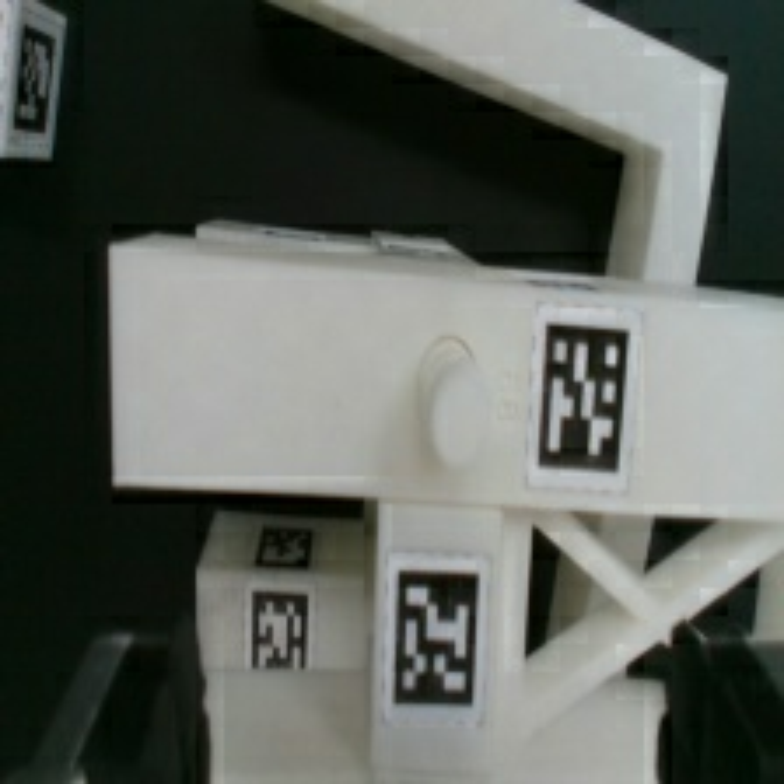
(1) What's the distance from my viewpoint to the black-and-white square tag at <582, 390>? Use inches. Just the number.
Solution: 5.2
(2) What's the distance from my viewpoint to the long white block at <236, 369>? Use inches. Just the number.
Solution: 4.9
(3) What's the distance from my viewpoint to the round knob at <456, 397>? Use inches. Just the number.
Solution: 4.5
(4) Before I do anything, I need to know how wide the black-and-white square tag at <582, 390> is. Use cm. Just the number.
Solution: 2.5
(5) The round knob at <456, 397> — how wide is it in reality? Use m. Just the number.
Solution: 0.014
